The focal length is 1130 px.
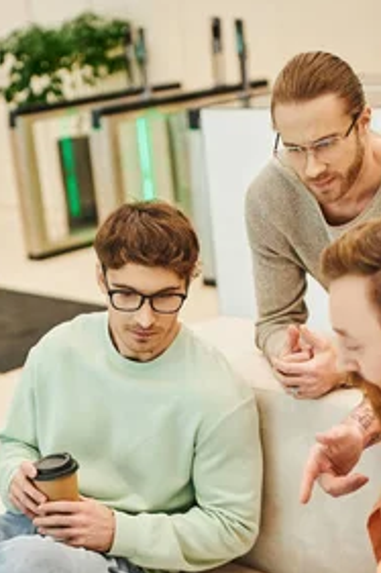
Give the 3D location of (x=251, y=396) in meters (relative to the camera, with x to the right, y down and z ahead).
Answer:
(0.12, 0.22, 2.29)

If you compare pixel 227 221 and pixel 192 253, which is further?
pixel 227 221

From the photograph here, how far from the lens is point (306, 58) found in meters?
2.24

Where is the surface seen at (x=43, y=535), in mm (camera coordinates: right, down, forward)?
(-284, 481, 2148)

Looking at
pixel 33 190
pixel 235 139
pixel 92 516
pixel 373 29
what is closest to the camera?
pixel 92 516

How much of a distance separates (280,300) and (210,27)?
6.52m

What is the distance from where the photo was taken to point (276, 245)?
254cm

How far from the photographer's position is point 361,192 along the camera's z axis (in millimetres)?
2380

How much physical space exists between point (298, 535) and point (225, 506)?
0.24 m

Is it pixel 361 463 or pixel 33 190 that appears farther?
pixel 33 190

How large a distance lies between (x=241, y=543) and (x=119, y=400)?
1.23ft

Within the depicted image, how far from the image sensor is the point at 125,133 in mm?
7733

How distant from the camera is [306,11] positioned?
10.2 metres

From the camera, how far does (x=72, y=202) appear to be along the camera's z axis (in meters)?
8.54

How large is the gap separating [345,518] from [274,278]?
59 centimetres

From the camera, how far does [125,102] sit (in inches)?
306

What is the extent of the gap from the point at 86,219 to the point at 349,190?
6443mm

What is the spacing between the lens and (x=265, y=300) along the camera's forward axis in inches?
102

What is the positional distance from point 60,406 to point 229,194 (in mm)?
3164

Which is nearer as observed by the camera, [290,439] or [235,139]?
[290,439]

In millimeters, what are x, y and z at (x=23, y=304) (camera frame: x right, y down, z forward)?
(-1038, 115, 7003)

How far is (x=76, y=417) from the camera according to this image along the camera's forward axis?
7.44 ft

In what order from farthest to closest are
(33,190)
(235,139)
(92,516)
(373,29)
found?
1. (373,29)
2. (33,190)
3. (235,139)
4. (92,516)
